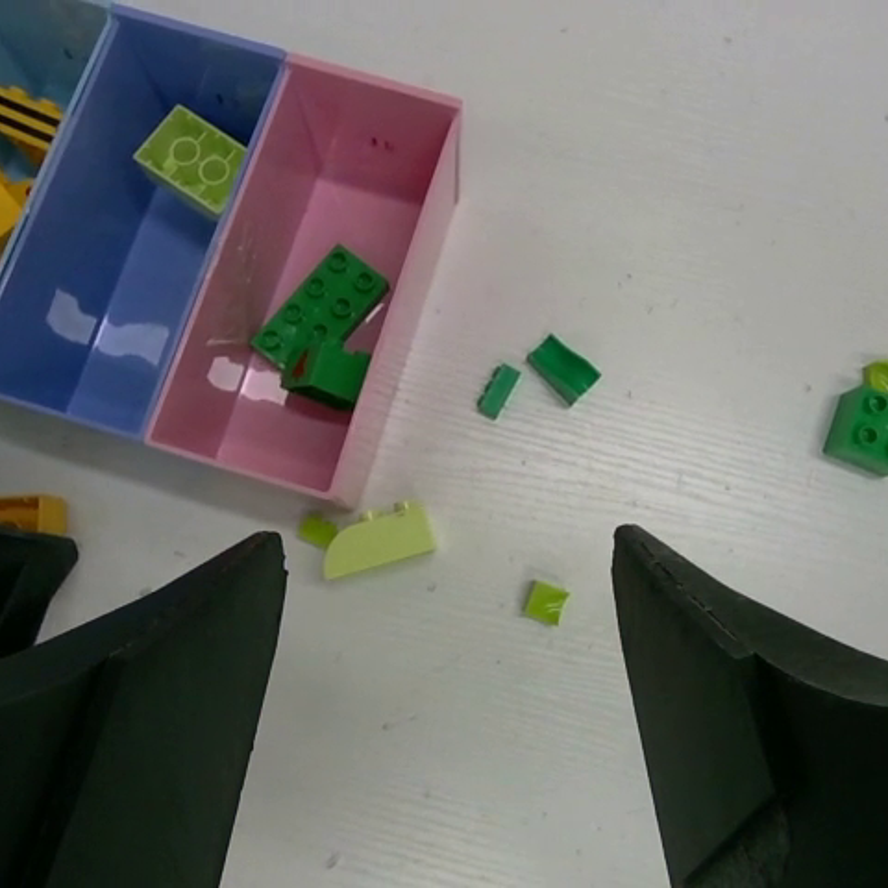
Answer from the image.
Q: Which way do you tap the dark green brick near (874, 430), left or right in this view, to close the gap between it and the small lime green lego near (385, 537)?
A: Left
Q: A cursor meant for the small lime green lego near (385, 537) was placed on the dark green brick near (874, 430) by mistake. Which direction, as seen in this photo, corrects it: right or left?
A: Left
